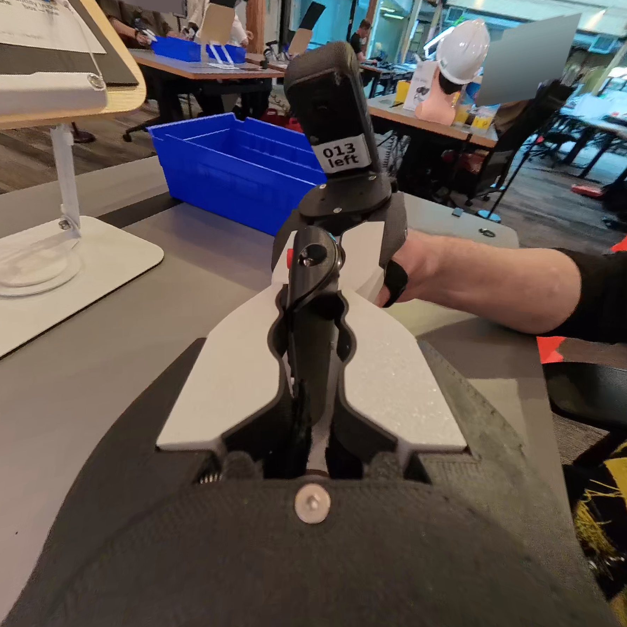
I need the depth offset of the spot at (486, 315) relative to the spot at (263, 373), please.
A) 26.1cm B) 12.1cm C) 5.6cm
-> A) 26.1cm
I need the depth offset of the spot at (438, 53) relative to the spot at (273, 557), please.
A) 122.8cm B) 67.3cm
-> A) 122.8cm
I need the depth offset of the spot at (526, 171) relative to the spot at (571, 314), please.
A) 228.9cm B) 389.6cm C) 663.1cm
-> B) 389.6cm
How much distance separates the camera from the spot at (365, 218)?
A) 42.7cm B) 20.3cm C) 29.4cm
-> B) 20.3cm
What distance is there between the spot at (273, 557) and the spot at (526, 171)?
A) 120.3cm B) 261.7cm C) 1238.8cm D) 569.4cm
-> D) 569.4cm
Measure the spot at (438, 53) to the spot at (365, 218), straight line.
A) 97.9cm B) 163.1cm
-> B) 163.1cm
